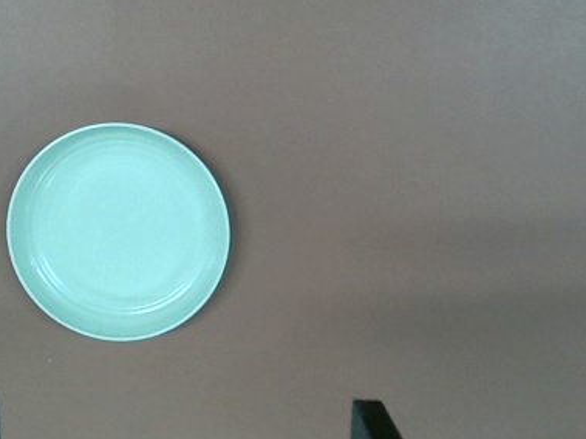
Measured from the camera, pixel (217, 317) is fifty-seven centimetres away.
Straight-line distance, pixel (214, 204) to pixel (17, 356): twenty-five centimetres.
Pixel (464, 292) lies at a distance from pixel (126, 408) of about thirty-four centimetres.
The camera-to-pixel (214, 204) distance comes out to fifty-three centimetres.
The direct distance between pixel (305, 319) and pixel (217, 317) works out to eight centimetres.
